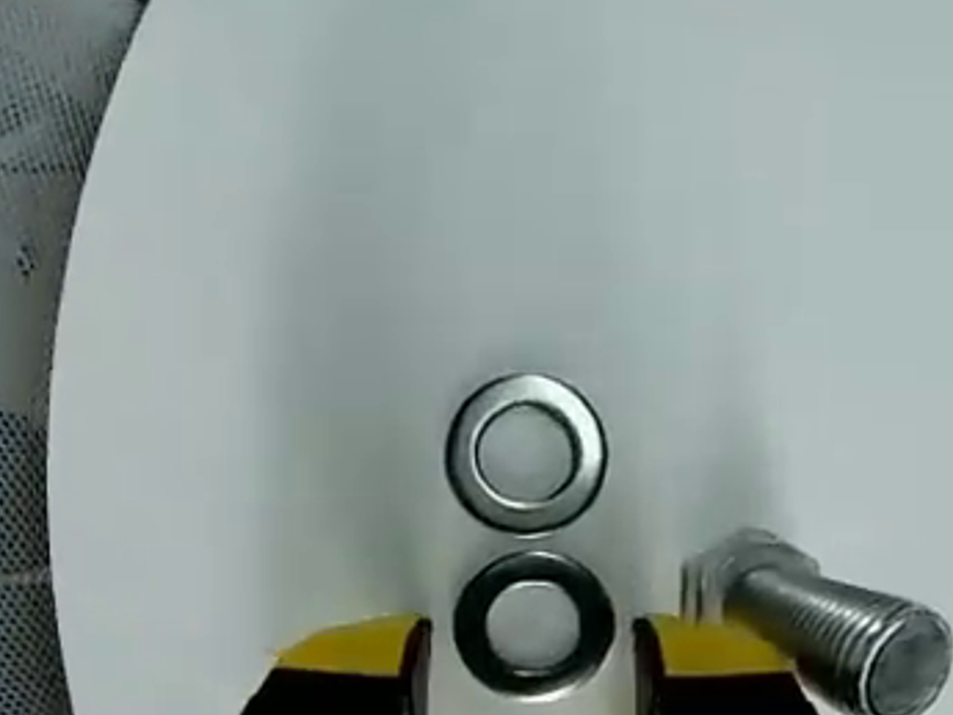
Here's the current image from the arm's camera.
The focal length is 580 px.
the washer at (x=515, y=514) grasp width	3.6 cm
